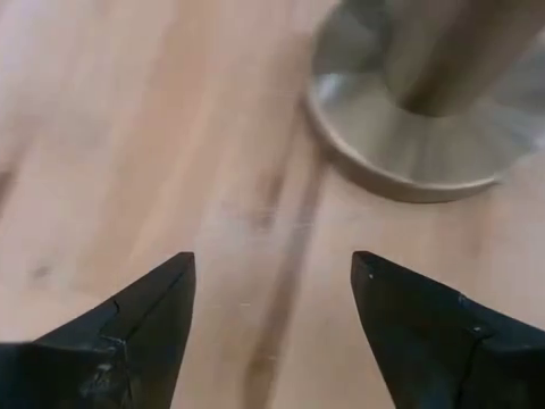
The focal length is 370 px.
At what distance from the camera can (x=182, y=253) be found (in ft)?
0.33

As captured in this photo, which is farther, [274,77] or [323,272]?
[274,77]

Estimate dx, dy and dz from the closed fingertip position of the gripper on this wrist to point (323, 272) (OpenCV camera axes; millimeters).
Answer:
(18, 6, 36)

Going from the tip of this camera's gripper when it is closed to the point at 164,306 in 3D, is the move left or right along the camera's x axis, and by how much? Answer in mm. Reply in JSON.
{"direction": "left", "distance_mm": 24}

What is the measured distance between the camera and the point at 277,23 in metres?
0.18

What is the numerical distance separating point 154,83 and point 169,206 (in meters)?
0.06

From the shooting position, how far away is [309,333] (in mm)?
139

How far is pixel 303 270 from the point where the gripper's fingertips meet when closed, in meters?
0.04

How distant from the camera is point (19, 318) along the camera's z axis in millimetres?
139

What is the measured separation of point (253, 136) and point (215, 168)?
0.073ft

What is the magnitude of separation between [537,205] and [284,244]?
102 millimetres

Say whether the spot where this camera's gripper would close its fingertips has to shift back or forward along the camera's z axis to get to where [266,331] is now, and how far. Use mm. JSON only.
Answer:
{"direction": "forward", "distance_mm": 29}

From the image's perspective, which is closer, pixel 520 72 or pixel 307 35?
pixel 520 72

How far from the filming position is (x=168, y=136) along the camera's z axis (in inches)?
6.37

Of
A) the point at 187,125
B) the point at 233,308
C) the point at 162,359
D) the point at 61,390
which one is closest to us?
the point at 61,390

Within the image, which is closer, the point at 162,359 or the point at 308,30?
the point at 162,359

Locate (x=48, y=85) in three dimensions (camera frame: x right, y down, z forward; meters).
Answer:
(-0.109, -0.058, 0.169)

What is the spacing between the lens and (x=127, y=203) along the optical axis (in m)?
0.15

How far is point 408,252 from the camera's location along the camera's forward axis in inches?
5.82

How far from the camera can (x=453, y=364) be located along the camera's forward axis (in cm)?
6.6

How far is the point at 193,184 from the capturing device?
0.510 feet

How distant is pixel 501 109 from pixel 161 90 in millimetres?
142

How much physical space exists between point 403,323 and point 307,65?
12.8 centimetres

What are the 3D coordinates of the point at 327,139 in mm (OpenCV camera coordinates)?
(21, -25, 146)

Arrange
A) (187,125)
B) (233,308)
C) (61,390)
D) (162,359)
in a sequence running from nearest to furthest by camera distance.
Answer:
1. (61,390)
2. (162,359)
3. (233,308)
4. (187,125)

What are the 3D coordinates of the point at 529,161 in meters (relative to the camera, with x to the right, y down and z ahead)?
(0.105, -0.017, 0.159)

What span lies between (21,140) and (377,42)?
16.4 centimetres
